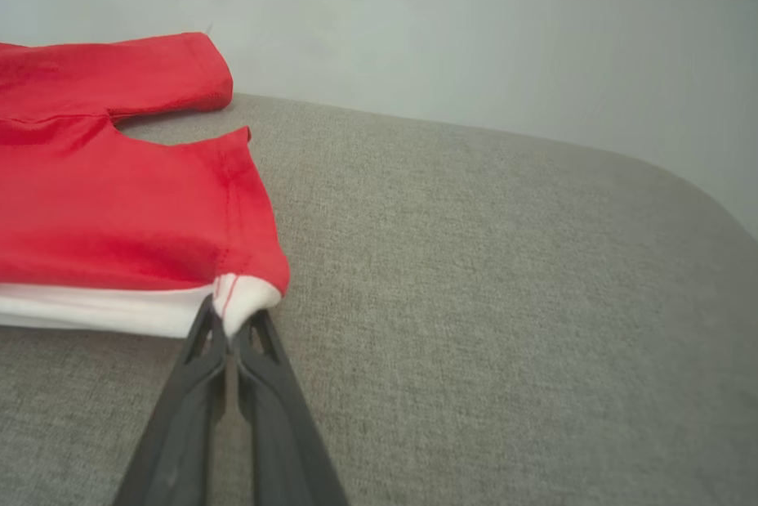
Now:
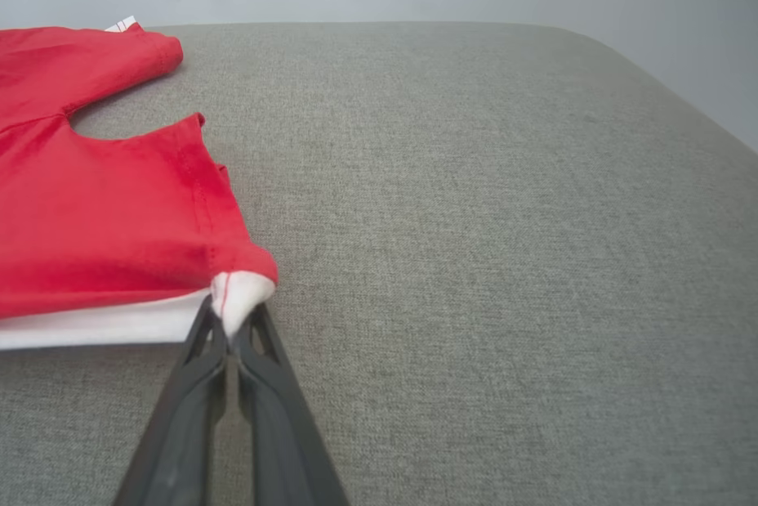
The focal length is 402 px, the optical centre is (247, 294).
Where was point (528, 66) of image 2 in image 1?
[657, 267]
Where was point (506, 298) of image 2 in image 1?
out of view
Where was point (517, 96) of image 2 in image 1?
[650, 339]
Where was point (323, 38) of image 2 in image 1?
[371, 165]
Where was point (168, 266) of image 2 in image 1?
moved
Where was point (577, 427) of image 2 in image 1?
out of view
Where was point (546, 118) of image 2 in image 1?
[695, 397]
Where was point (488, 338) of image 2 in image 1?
out of view
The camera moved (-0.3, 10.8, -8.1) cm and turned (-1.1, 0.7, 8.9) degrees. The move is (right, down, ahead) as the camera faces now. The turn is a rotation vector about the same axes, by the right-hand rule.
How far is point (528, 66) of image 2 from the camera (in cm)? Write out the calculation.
Same point in image 1: (657, 267)
Lens distortion: too large to triangulate
Estimated depth ≈ 26.5 cm
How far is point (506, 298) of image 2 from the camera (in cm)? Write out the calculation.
Same point in image 1: out of view, so can't triangulate
Estimated depth ≈ 14.9 cm
